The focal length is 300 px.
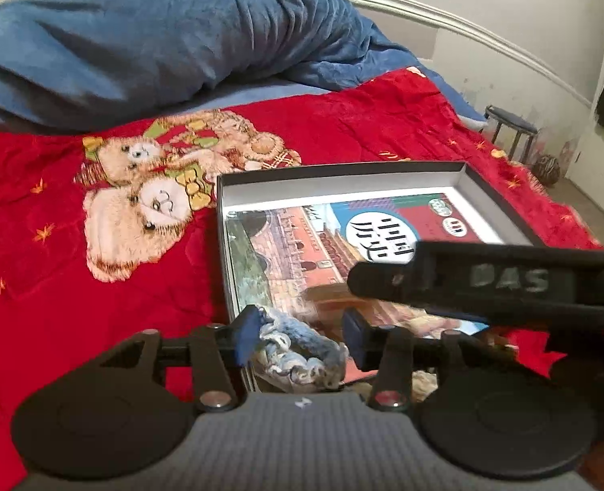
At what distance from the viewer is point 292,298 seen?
0.749 ft

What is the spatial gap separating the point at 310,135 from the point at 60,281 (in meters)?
0.387

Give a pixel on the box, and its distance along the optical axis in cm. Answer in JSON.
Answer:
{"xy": [493, 197], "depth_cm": 31.7}

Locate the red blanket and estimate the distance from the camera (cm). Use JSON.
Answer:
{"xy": [107, 306], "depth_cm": 19.9}

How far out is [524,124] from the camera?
107.4 centimetres

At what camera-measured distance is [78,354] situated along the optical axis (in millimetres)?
163

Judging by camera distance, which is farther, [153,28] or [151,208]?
[153,28]

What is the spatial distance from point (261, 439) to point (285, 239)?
225 millimetres

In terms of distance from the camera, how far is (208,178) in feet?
1.095

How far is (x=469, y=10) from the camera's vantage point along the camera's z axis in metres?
0.925

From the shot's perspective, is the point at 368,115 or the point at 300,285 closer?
the point at 300,285

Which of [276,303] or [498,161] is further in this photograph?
[498,161]

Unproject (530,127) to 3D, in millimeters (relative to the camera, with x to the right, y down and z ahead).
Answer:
(1129, -578, 1073)

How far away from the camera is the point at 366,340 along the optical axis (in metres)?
0.098

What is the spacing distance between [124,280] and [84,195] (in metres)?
0.151

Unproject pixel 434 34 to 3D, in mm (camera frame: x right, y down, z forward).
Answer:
(594, -949, 1004)

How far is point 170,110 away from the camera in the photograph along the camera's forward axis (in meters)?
0.504

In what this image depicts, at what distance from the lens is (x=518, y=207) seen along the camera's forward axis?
1.184 feet

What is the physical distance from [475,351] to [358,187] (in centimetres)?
26.7
